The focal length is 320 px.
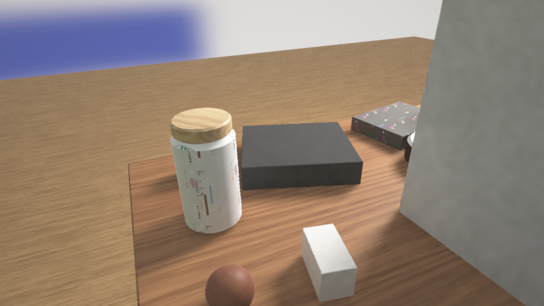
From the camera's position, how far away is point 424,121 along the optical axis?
313 millimetres

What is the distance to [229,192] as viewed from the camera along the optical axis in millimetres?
327

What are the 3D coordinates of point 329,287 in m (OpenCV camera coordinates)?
(0.047, 0.111, 0.263)

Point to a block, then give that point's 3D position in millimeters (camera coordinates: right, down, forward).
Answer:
[328, 262], at (47, 90, 264)

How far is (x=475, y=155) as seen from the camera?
10.76 inches

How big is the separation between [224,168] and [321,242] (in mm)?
114

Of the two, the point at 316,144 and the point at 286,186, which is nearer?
the point at 286,186

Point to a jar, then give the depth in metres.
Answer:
[206, 169], 0.302 metres

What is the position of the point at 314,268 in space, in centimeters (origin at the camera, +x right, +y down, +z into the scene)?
(3.6, 9.9, 27.3)

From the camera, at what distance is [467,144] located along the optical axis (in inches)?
10.91

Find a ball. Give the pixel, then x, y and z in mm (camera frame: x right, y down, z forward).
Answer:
[229, 286], at (-32, 101, 242)

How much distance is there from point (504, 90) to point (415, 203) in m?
0.148

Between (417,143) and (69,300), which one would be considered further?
(69,300)

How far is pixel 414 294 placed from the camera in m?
0.274

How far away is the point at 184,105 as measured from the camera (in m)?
2.790

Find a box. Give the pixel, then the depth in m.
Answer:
[298, 156], 0.421 m

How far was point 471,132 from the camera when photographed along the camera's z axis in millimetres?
272

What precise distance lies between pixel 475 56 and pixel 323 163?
0.658 feet

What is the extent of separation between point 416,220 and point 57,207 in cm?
169.7

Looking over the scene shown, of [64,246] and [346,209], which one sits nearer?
[346,209]

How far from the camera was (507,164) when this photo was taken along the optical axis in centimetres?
25.1
